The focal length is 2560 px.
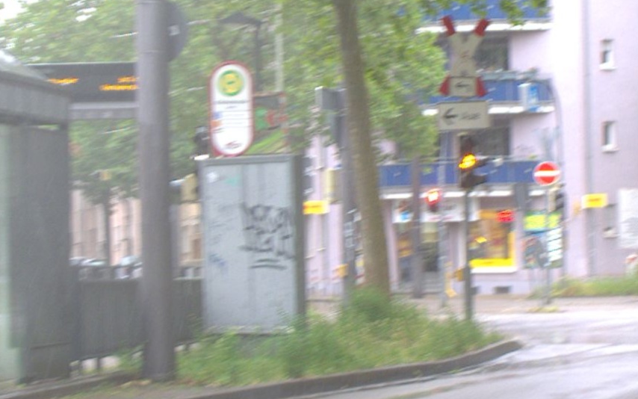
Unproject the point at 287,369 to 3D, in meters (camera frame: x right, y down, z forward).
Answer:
(-0.31, 1.65, 24.97)

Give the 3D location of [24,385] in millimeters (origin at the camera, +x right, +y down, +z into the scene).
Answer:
(-2389, 1493, 20659)

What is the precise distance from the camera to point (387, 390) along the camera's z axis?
26.6m

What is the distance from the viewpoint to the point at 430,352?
31.9 m

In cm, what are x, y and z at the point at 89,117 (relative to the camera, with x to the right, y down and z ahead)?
(-205, -73, 2281)

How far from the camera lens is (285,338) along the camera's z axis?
26468 mm

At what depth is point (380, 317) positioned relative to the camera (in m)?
32.5

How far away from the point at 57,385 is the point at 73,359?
0.55 metres

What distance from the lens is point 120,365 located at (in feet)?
78.1

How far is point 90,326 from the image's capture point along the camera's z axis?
2260 cm

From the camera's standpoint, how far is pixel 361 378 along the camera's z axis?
26.5 m

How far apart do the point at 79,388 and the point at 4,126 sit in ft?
8.80

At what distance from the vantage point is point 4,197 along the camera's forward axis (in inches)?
796

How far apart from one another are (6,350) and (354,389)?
6366mm

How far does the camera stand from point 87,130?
22.7 metres
